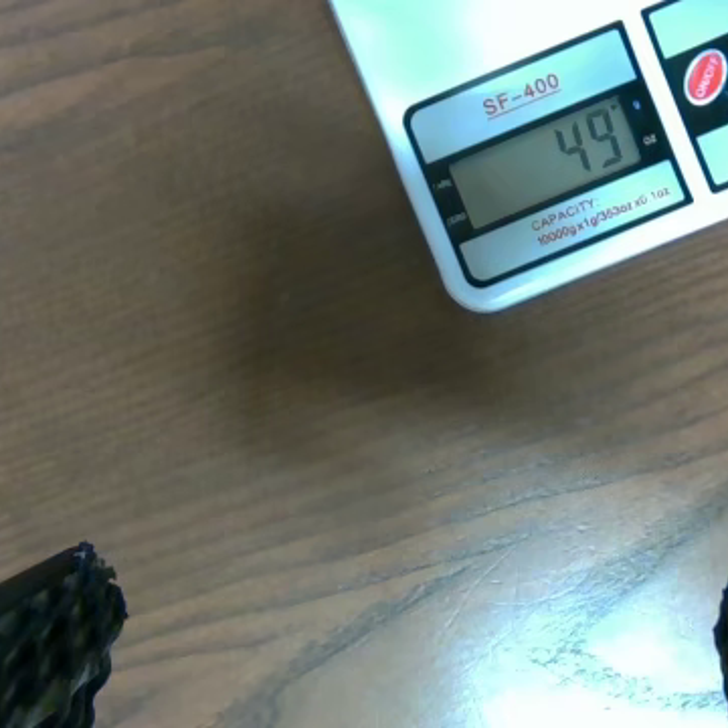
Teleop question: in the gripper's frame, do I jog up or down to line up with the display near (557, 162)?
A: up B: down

A

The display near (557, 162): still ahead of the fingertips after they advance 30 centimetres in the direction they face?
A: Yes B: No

B

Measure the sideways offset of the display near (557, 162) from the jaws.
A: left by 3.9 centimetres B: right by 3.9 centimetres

B

